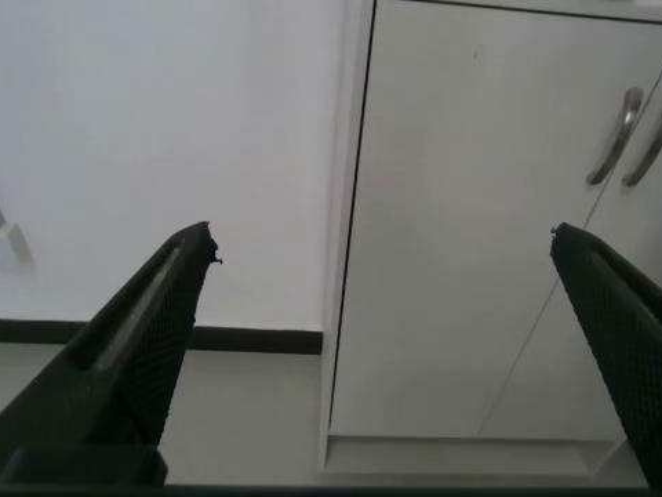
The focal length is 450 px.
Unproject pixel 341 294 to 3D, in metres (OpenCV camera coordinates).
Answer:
(0.011, 0.047, 0.453)

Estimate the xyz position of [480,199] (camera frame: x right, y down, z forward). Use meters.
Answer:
(0.131, -0.043, 0.386)

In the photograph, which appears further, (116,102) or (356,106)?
(116,102)

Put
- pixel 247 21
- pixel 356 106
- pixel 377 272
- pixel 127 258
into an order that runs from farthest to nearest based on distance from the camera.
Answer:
pixel 127 258 > pixel 247 21 > pixel 377 272 > pixel 356 106

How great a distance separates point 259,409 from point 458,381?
365 mm

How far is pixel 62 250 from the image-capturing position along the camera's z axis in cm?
70.9

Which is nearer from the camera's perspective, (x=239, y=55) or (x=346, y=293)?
(x=346, y=293)

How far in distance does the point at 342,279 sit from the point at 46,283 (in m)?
0.570

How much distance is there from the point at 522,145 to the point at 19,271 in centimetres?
76.0

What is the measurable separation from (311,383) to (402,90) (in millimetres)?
598

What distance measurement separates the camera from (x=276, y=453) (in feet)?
2.344

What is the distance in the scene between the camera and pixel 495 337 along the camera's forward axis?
500 millimetres

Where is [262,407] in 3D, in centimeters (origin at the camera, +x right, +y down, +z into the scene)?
(-11.6, 27.2, 76.5)

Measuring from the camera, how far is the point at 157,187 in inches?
25.52

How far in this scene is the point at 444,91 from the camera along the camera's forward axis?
330 mm

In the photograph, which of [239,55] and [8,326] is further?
[8,326]

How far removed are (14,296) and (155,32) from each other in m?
0.514

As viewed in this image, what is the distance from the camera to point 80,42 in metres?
0.542

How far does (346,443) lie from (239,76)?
57.4 centimetres

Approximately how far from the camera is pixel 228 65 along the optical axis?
1.834 feet

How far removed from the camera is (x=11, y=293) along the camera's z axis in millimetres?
756

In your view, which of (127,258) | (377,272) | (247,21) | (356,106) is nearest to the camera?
(356,106)

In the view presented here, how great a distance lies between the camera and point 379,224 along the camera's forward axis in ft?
1.306
